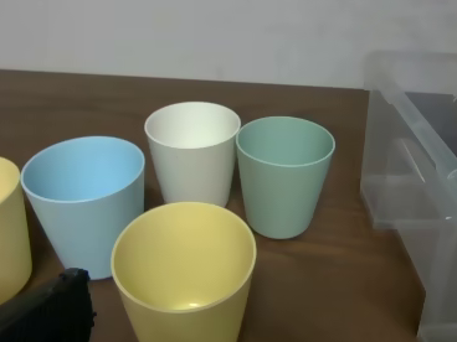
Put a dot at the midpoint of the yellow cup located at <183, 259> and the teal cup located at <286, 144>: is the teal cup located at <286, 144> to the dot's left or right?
Right
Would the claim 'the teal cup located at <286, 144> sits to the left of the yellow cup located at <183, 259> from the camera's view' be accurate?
No
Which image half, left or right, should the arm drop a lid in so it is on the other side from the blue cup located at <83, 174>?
Right
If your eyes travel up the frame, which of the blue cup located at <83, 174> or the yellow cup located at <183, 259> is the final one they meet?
The blue cup
